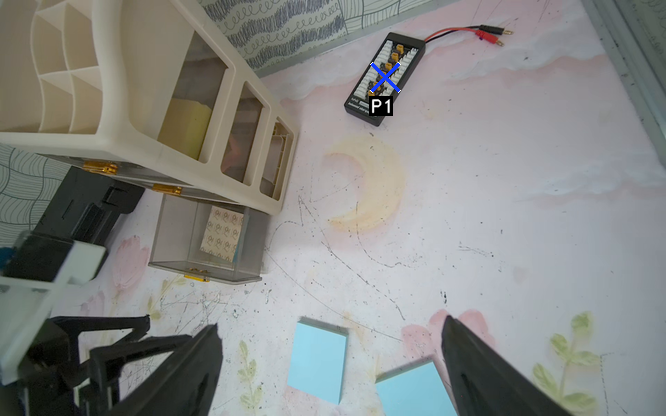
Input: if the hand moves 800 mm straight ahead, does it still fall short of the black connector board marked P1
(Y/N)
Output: N
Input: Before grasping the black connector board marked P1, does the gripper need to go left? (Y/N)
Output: N
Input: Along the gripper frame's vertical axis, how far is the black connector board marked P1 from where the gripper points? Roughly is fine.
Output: 89 mm up
